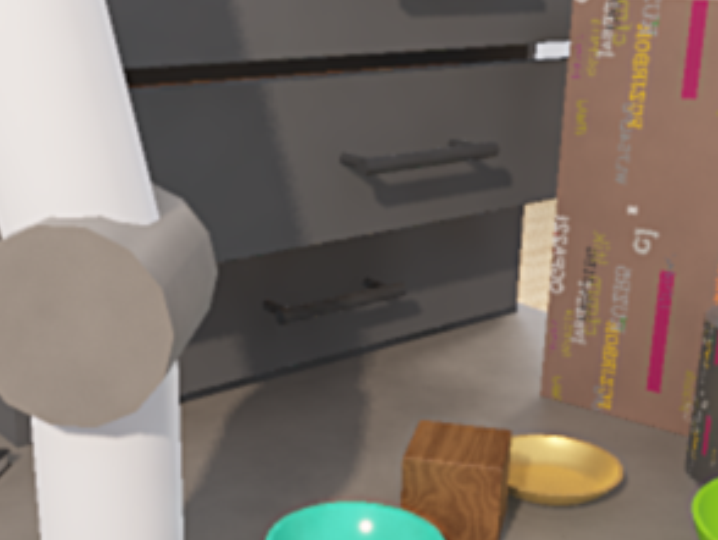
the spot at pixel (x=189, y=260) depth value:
0.45 m.
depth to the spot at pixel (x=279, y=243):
0.71 m.
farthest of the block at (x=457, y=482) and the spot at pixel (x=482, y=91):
The spot at pixel (x=482, y=91).
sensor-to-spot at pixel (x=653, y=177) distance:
0.75 m.
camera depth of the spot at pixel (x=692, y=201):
0.74 m.
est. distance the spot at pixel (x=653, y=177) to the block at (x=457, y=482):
0.27 m.
